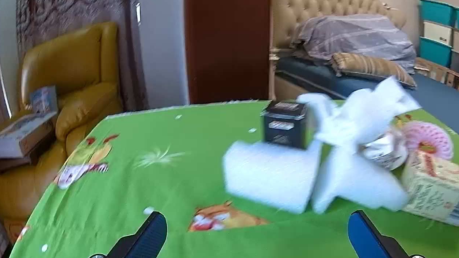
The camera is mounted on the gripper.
width across the black carton seen at <284, 118>: 1.6 inches.
sensor-to-black carton seen at <284, 118> distance: 8.1 inches.
further back: the white foam block seen at <268, 173> or the yellow armchair seen at <77, 62>: The yellow armchair.
the green cloth seen at <163, 160> camera depth: 11.5 inches.
3D distance between the white foam block seen at <268, 173> and the black carton seen at <284, 118>: 2.1 inches.
